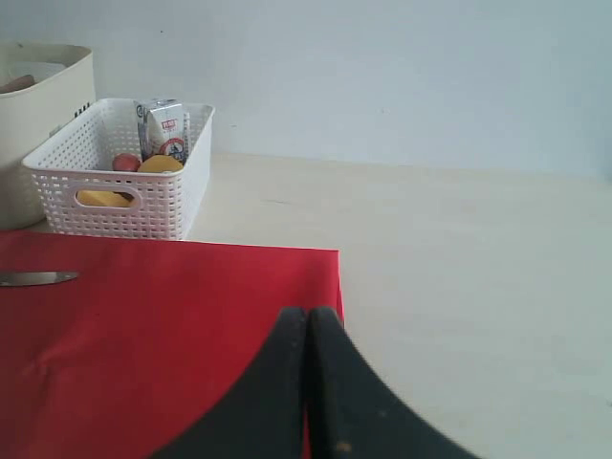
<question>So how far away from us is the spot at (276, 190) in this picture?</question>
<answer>608 millimeters</answer>
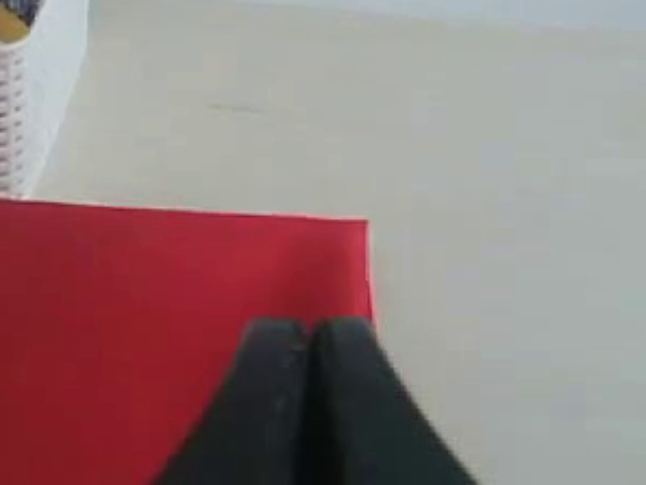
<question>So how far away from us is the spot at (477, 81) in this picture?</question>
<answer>621 millimeters</answer>
